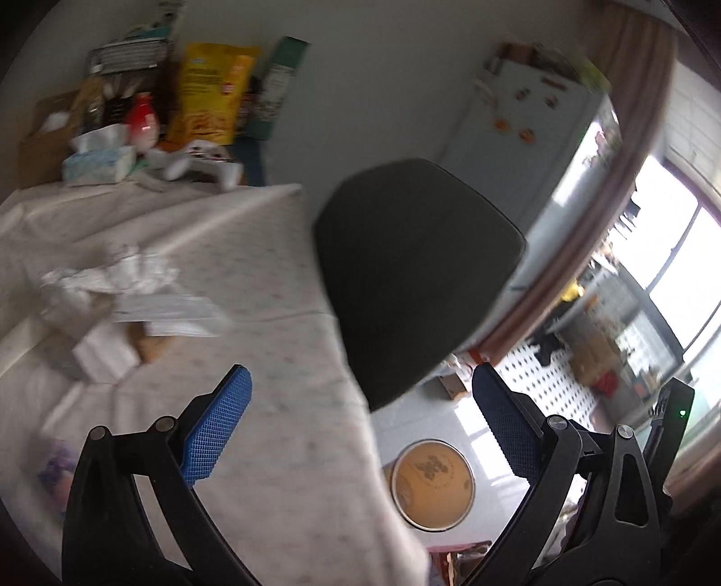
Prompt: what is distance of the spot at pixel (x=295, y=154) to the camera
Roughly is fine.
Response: Approximately 89 centimetres

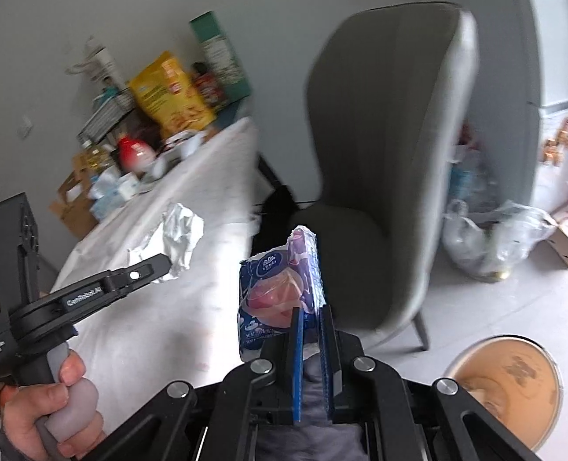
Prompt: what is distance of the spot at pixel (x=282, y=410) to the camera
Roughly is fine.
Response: Approximately 6 centimetres

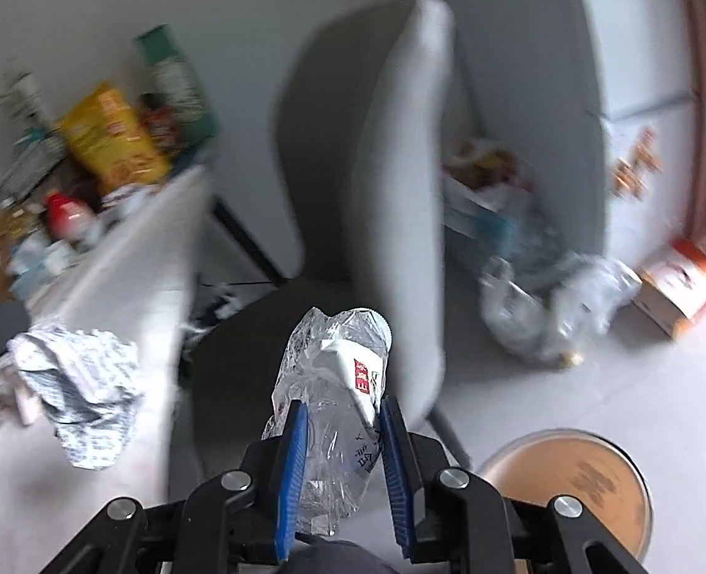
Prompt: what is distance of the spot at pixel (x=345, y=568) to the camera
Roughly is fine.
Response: Approximately 26 centimetres

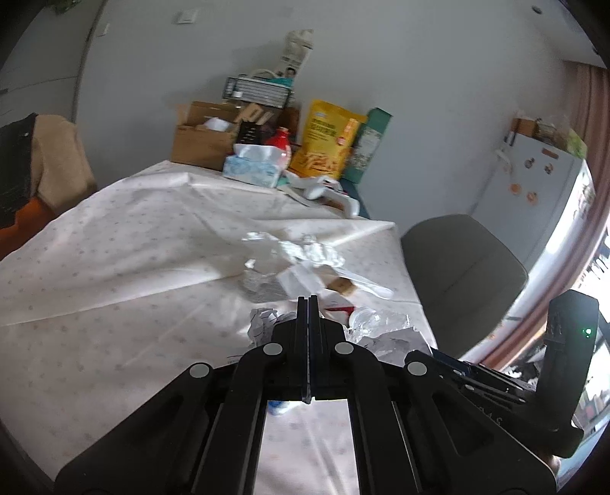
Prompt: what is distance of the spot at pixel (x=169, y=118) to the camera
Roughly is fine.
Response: Approximately 89 centimetres

